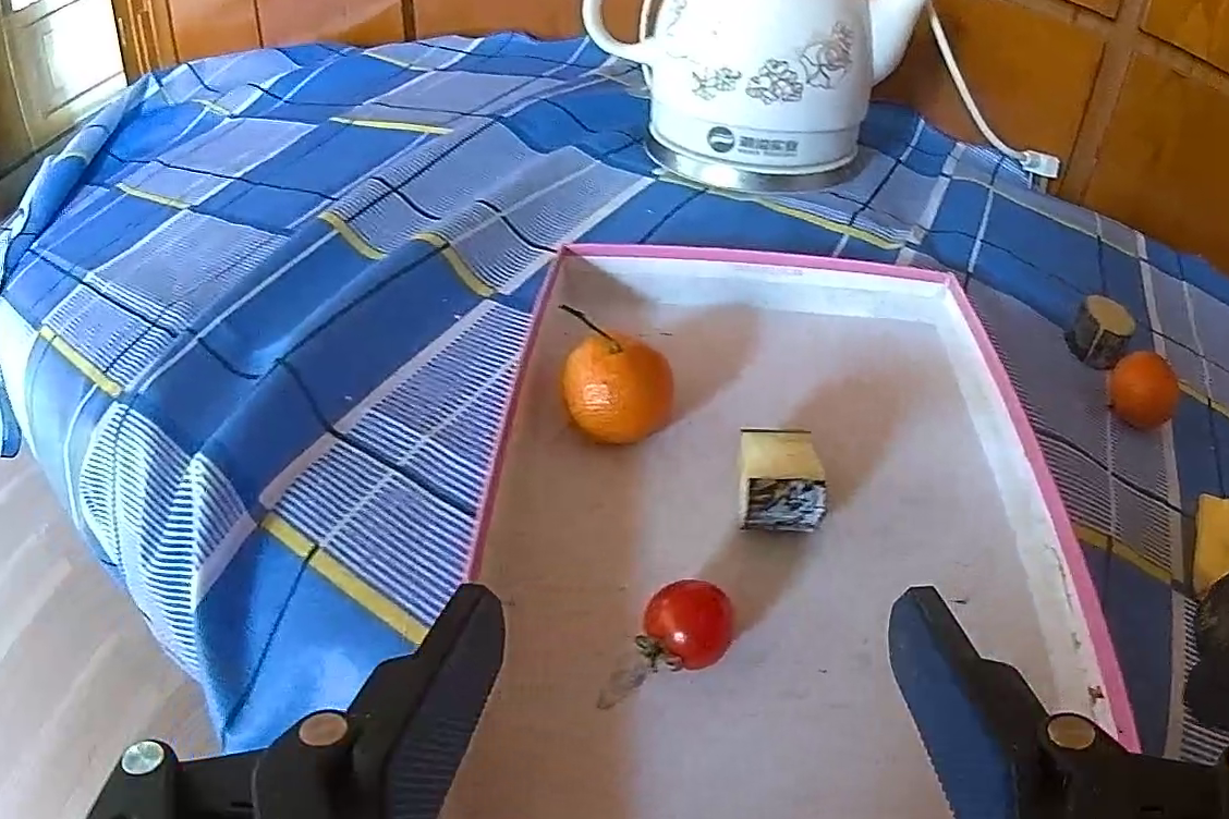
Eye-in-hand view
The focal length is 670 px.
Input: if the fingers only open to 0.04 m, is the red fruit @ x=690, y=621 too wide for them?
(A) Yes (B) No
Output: (B)
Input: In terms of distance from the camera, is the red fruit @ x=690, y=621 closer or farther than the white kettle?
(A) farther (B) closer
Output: (B)
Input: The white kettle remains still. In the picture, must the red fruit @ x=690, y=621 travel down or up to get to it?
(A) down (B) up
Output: (B)
